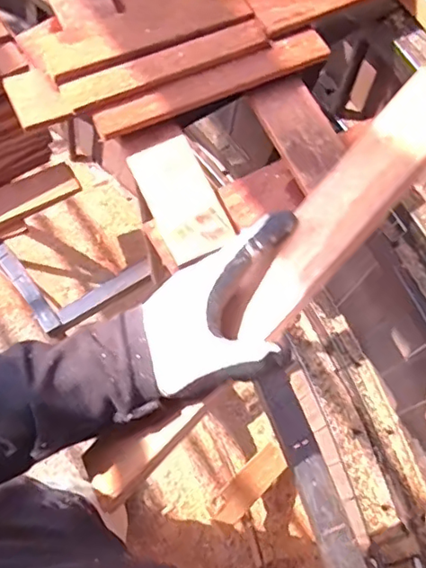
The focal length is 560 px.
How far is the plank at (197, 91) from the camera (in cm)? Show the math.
Endpoints: (96, 131), (324, 43)
Actual size ~ 25.7 cm
Size in the image = sqrt((324 - 96)**2 + (131 - 43)**2) = 244 px
Distance from the camera = focal length * actual size / size in the image = 560 * 25.7 / 244 = 59.0 cm
